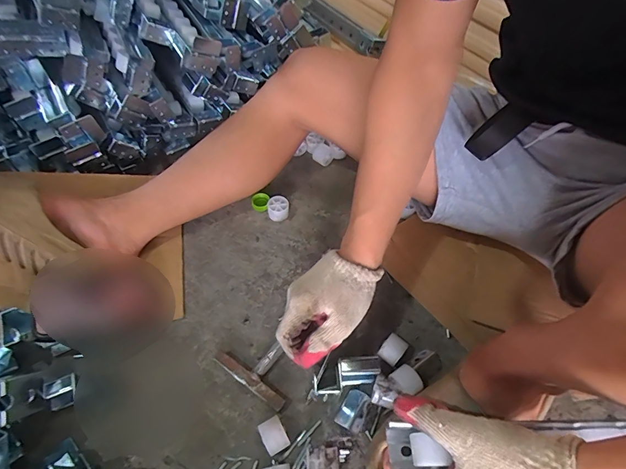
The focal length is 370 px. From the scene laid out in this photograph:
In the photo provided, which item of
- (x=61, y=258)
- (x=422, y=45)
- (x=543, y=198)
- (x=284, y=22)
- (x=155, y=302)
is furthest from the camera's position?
(x=284, y=22)

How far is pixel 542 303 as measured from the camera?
0.493 meters

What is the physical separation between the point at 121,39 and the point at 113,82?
0.070 metres

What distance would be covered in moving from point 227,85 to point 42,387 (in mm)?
521

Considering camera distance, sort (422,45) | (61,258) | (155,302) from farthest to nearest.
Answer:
(155,302) > (61,258) > (422,45)

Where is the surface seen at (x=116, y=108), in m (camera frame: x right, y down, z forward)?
(-0.316, -0.203, 0.585)

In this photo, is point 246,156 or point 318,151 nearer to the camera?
point 246,156

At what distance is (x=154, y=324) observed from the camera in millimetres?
505

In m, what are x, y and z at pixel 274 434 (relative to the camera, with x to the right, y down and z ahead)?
(-0.043, 0.220, 0.406)

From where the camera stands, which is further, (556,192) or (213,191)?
(213,191)

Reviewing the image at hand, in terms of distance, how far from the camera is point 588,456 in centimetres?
26.1

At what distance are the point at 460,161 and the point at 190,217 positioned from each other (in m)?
0.399

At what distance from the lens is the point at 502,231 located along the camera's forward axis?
0.469 metres

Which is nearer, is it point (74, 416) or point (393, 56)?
point (393, 56)

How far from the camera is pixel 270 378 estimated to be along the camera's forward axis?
46.8 centimetres

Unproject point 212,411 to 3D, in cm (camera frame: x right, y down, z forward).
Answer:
(-12.2, 21.5, 44.5)

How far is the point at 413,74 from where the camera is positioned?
0.377 metres

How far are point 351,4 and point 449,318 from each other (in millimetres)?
1547

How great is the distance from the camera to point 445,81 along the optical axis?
1.265 feet

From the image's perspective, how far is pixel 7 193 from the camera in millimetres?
457

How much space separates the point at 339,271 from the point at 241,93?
1.359 ft

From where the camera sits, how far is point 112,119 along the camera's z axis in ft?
2.006

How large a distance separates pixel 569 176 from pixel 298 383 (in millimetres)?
383
